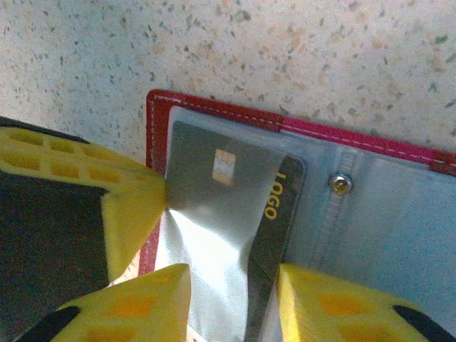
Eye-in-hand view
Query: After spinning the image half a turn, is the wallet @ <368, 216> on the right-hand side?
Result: no
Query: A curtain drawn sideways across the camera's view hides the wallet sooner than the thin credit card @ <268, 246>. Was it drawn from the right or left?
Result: right
